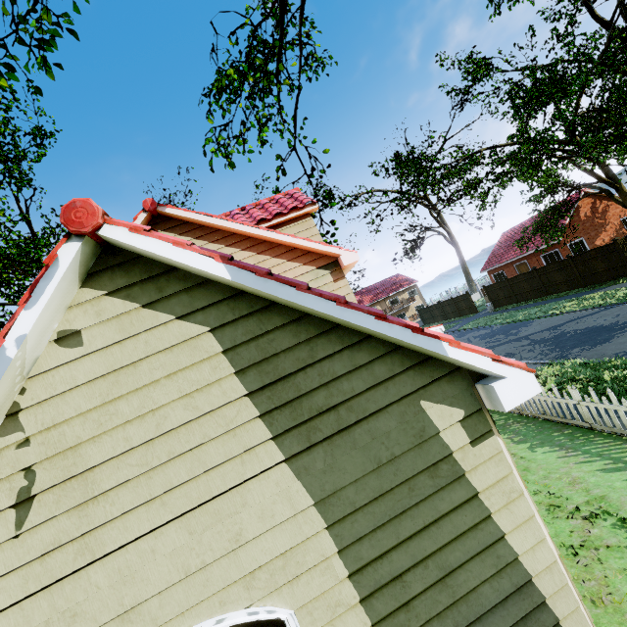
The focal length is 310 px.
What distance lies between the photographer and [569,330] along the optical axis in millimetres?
15477

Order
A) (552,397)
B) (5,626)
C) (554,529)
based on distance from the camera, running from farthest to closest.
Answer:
1. (552,397)
2. (554,529)
3. (5,626)

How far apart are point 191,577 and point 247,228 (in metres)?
7.20

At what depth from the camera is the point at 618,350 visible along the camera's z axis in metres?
11.1

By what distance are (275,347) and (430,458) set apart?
203cm

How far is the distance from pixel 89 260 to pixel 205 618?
11.5 ft

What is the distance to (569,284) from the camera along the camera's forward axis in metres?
23.4

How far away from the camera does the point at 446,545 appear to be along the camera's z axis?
10.6 feet

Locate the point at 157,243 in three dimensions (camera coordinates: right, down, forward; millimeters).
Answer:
(-1492, -669, 2994)

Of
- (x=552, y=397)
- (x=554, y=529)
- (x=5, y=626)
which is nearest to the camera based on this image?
(x=5, y=626)

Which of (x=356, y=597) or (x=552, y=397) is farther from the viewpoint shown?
(x=552, y=397)

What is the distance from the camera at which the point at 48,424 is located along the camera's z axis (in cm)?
289

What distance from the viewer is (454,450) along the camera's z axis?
11.1ft

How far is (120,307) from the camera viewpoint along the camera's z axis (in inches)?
123

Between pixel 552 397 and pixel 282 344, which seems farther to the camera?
pixel 552 397

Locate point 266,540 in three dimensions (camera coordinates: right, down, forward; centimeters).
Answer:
(-44, 217, 299)

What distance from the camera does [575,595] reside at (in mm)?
3355

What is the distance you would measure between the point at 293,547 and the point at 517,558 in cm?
239

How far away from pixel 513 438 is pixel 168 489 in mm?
8911

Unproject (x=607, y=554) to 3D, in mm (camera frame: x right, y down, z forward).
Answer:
(4273, 3491, 4551)

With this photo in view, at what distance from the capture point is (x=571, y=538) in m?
5.02

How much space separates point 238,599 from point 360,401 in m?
2.12
